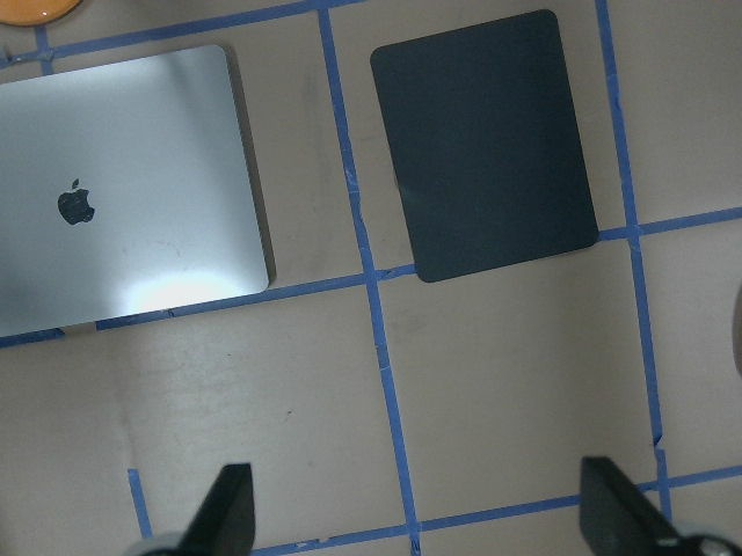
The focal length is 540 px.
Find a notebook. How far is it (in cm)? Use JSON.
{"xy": [115, 185], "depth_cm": 46.9}
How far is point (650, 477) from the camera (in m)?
0.504
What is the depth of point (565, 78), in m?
0.466
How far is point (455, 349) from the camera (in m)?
0.490
